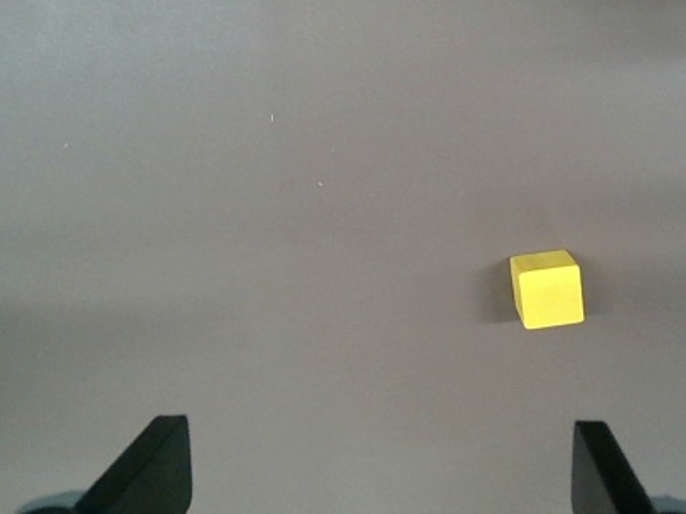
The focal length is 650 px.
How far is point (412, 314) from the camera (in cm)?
57.9
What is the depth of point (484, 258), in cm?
57.0
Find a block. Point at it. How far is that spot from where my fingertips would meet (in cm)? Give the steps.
Where the fingertips would meet: at (387, 437), depth ≈ 16.4 cm
Block: at (545, 289), depth ≈ 52.3 cm
Ahead = object depth - fingertip depth = 52.3 - 16.4 = 35.9 cm
Right of the fingertips ≈ 10.3 cm
Down from the fingertips ≈ 1.2 cm
Distance = √(ahead² + right² + down²) = √(35.9² + 10.3² + 1.2²) = 37.4 cm
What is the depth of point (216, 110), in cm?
53.7
